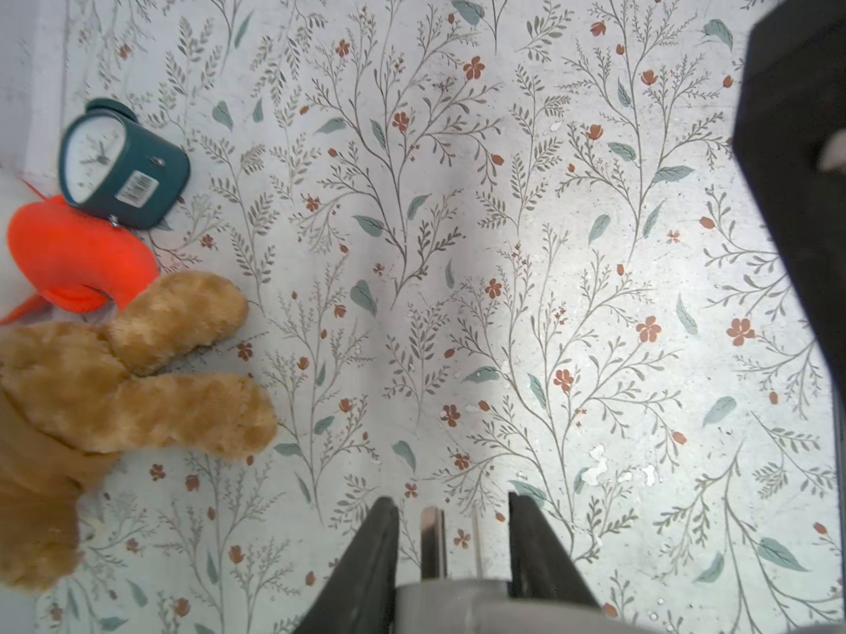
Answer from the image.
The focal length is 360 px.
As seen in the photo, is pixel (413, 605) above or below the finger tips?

below

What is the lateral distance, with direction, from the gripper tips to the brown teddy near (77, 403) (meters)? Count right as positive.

-0.265

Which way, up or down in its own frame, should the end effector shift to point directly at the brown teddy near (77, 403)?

down

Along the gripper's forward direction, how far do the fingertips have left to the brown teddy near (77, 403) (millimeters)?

129

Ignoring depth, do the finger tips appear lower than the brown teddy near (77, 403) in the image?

yes

